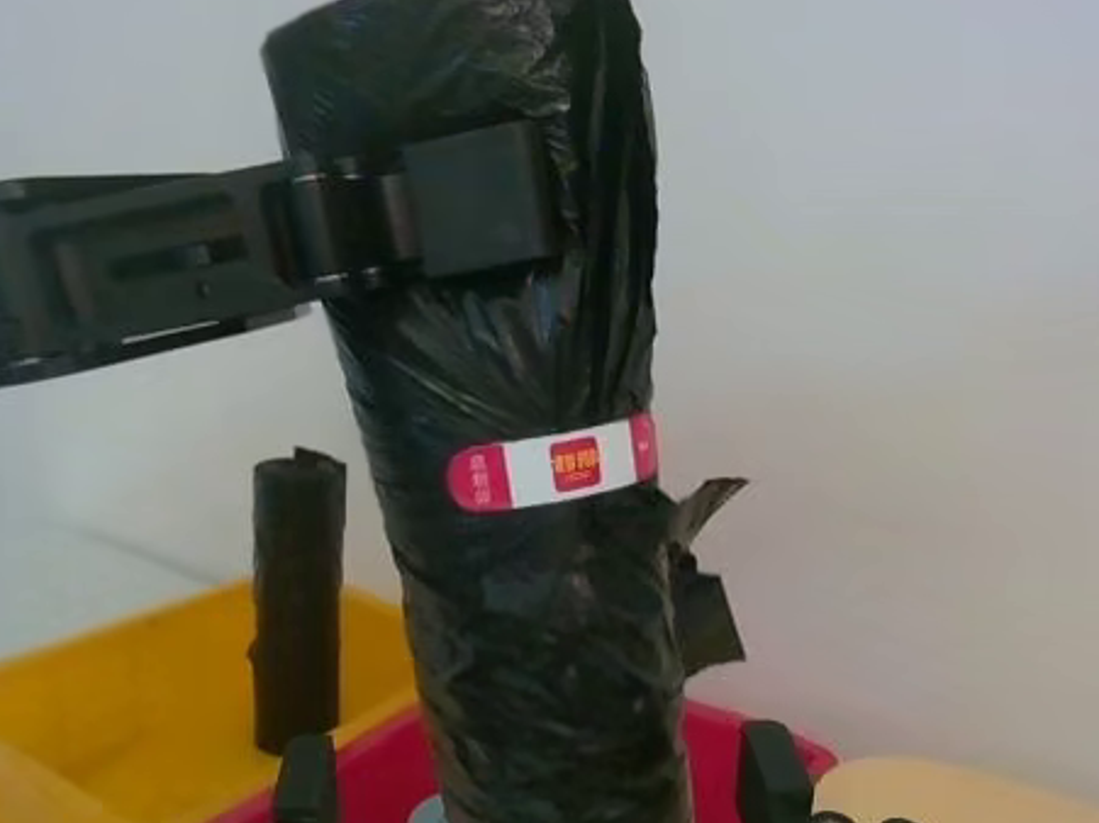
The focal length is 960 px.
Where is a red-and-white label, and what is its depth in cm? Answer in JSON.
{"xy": [549, 468], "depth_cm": 14.3}
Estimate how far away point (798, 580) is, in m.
0.49
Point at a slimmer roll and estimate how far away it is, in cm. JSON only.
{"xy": [300, 493], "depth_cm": 46.4}
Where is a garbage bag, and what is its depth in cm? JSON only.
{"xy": [549, 644], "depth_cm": 14.9}
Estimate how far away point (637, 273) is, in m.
0.14
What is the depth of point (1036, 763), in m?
0.45
